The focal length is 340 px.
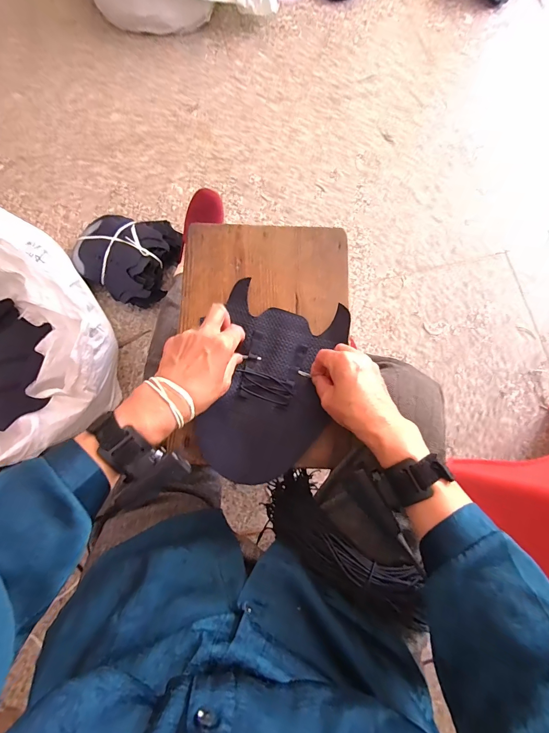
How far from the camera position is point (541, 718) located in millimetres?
193

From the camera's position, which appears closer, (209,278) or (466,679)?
(466,679)

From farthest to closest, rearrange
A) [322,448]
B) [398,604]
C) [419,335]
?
[419,335]
[322,448]
[398,604]

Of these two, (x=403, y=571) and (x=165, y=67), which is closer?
(x=403, y=571)

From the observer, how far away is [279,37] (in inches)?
41.83

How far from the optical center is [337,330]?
44.7 centimetres

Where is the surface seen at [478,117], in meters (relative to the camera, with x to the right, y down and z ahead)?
(0.617, -0.749, 1.037)

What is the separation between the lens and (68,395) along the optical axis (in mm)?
592

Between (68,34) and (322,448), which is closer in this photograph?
(322,448)

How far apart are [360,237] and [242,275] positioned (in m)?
0.606

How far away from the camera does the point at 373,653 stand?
1.077 ft

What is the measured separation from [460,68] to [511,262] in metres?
0.645

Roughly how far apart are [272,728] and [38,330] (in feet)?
2.198

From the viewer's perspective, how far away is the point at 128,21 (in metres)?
1.011

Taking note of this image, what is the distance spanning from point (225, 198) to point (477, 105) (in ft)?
2.691

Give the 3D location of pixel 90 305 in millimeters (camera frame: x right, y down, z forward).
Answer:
(-372, -122, 681)

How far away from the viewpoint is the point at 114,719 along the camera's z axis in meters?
0.209

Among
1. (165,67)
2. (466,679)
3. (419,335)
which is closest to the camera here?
(466,679)

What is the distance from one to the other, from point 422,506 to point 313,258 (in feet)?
1.118

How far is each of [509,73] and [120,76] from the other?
118.6 centimetres

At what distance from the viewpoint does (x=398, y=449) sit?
30.4cm

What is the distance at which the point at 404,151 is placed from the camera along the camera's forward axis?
991 millimetres

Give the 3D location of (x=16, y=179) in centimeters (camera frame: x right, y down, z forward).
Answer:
(-71.5, -51.6, 94.4)
